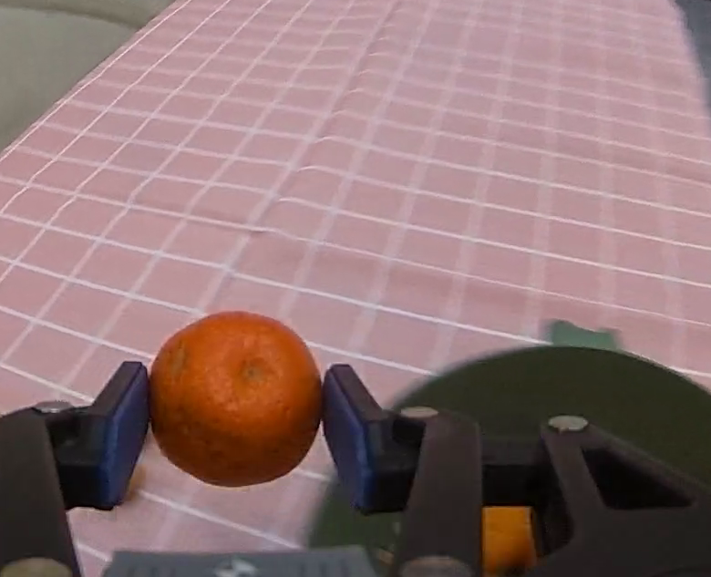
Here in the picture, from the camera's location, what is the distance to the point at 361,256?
42.3cm

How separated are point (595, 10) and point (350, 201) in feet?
1.53

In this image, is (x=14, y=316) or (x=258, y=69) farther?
(x=258, y=69)

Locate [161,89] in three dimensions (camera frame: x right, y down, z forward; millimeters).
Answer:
(-170, -177, 573)

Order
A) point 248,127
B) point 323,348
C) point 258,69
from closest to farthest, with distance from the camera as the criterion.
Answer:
point 323,348 → point 248,127 → point 258,69

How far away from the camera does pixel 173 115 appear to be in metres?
0.54

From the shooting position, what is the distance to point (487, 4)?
0.72 m

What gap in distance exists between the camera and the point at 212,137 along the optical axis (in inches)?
20.36

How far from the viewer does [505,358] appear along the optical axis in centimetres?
26.8

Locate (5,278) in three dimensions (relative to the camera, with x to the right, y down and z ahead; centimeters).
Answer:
(-22.6, -0.3, 40.3)

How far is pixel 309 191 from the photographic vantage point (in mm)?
468

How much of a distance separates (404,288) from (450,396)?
14.6cm

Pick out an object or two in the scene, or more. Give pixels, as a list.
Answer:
- dark green plate (613,425)

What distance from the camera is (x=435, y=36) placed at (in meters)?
0.65

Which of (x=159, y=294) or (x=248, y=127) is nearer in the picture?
(x=159, y=294)

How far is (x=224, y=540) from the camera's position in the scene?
0.954 ft

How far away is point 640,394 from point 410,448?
19.7cm

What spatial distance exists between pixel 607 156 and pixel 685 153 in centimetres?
7.5
